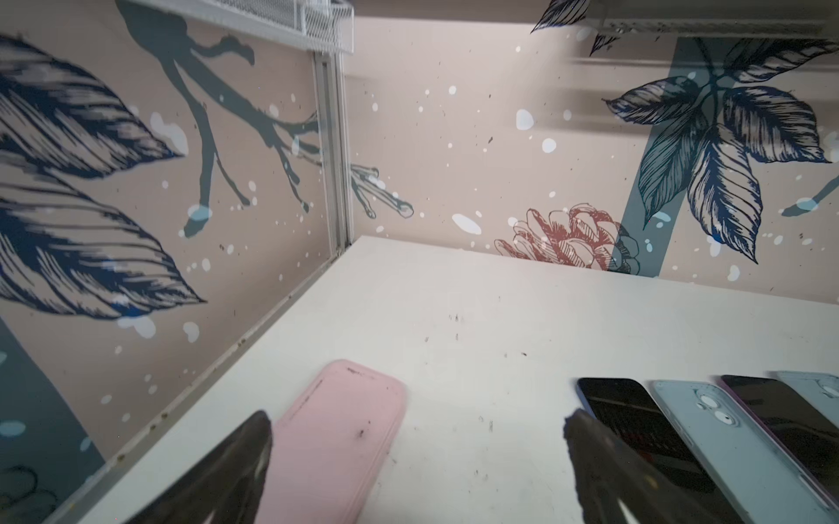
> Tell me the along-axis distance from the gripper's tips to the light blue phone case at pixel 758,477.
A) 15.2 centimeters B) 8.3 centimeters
B
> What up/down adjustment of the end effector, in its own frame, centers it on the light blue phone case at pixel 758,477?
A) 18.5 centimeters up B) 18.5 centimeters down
B
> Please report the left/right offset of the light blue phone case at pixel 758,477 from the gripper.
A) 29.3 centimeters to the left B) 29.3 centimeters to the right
B
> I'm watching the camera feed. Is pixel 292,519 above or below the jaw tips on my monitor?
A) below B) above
A
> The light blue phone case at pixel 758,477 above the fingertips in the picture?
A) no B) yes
A
